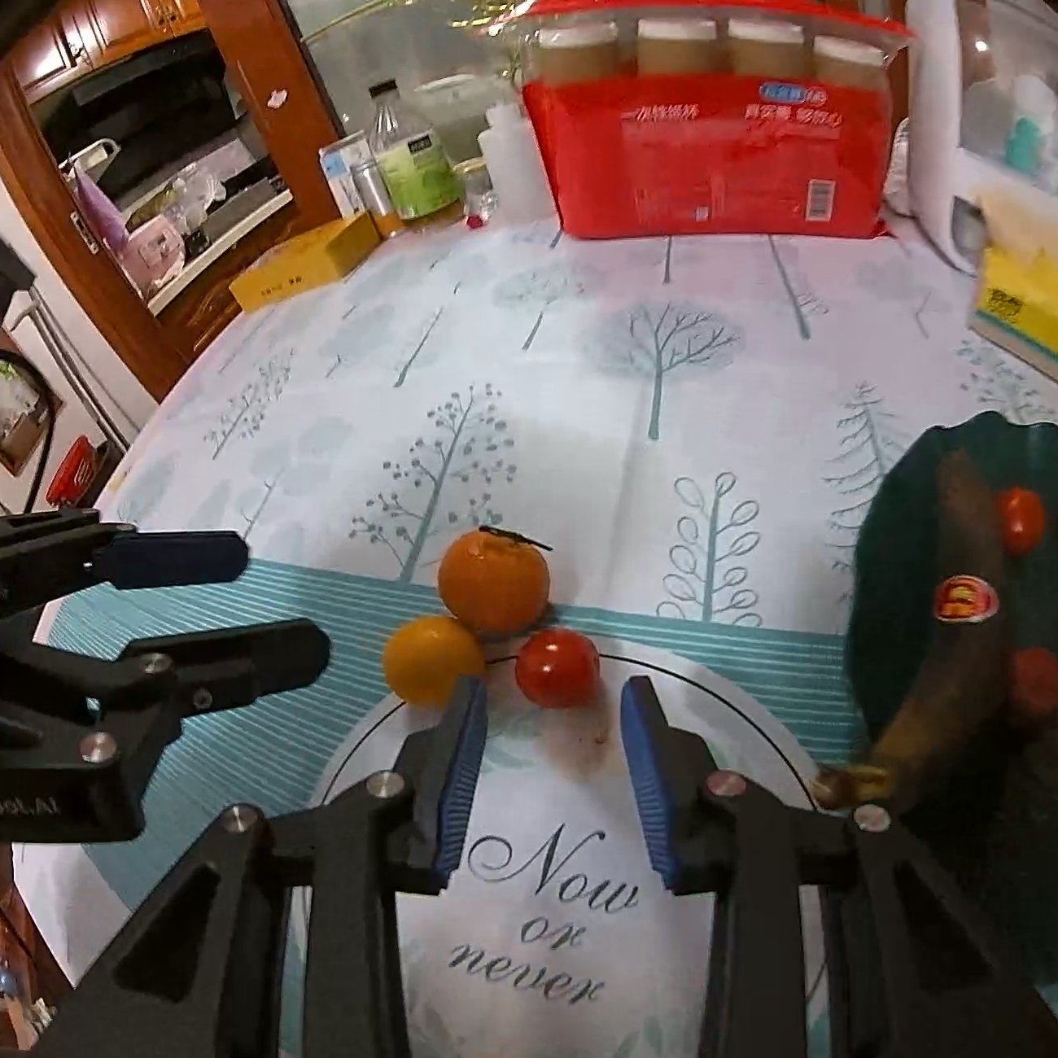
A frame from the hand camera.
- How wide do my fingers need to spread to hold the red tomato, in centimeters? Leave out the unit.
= 2.8
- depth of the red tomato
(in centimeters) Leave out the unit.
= 15.3
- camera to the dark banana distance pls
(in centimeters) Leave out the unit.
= 11.5
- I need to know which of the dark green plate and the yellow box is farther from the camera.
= yellow box
